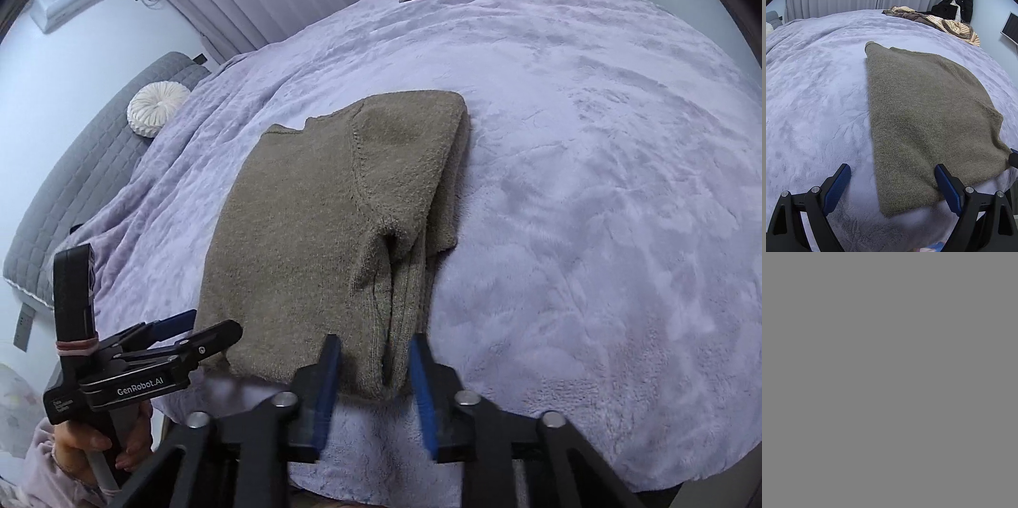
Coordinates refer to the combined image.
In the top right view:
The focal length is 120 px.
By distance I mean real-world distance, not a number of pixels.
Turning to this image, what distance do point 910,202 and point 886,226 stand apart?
40 millimetres

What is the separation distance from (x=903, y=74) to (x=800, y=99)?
0.585ft

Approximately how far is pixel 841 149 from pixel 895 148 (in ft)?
0.212

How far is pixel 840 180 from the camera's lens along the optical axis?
0.088 m

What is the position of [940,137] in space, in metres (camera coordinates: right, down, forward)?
(0.052, 0.012, 0.118)

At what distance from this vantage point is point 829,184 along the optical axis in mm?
75

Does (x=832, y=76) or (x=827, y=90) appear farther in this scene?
(x=832, y=76)

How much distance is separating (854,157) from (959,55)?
52.9cm

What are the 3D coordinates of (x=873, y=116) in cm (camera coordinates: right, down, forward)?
(-1.9, -0.9, 12.2)

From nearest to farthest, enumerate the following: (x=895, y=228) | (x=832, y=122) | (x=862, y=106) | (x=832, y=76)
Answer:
(x=895, y=228), (x=832, y=122), (x=862, y=106), (x=832, y=76)

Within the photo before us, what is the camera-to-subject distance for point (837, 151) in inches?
4.98

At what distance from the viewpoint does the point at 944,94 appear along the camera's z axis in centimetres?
15.1

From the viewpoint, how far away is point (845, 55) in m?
0.259

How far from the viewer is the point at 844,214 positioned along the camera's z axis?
9.2 centimetres

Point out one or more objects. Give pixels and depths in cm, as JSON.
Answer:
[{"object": "lilac plush blanket", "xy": [803, 106], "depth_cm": 15.5}, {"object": "brown knitted sweater", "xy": [922, 116], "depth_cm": 12.2}]

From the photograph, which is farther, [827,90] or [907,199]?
[827,90]

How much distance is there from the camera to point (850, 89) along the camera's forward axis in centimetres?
18.4

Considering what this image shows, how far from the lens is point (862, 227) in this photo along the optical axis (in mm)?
87
